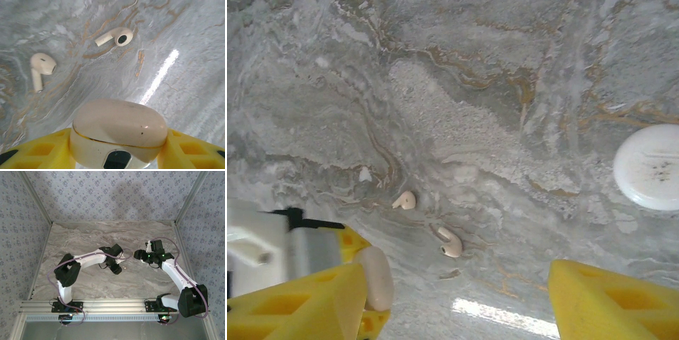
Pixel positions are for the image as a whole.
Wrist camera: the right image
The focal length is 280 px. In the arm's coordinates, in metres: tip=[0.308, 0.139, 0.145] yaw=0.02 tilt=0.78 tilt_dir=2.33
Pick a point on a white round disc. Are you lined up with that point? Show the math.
White round disc: at (651, 167)
Where the gripper would land if it went straight down: (555, 232)
Offset right in the picture ≈ 0.061 m
Offset up in the picture ≈ 0.042 m
Picture right, in the arm's axes = (cos(yaw), sin(yaw)) = (cos(0.02), sin(0.02)) = (1.000, 0.020)
Picture up, in the arm's axes = (-sin(yaw), cos(yaw)) = (-0.020, 1.000)
Move = offset right · picture right + offset up · picture up = 0.061 · (1.000, 0.020) + 0.042 · (-0.020, 1.000) = (0.060, 0.043) m
Goal = tip + move = (0.308, 0.139) + (0.060, 0.043) = (0.368, 0.182) m
Length of the move = √(0.060² + 0.043²) = 0.074 m
Lined up (within 0.02 m)? 0.074 ≥ 0.02, so no
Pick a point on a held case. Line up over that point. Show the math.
Held case: at (376, 278)
Where the gripper would land if it went straight down: (555, 232)
Offset right in the picture ≈ -0.126 m
Offset up in the picture ≈ -0.035 m
Picture right, in the arm's axes = (cos(yaw), sin(yaw)) = (cos(0.02), sin(0.02)) = (1.000, 0.020)
Picture up, in the arm's axes = (-sin(yaw), cos(yaw)) = (-0.020, 1.000)
Move = offset right · picture right + offset up · picture up = -0.126 · (1.000, 0.020) + (-0.035) · (-0.020, 1.000) = (-0.125, -0.038) m
Goal = tip + move = (0.308, 0.139) + (-0.125, -0.038) = (0.183, 0.101) m
Length of the move = √((-0.125)² + (-0.038)²) = 0.131 m
Lined up before moving (within 0.02 m)? 0.131 ≥ 0.02, so no
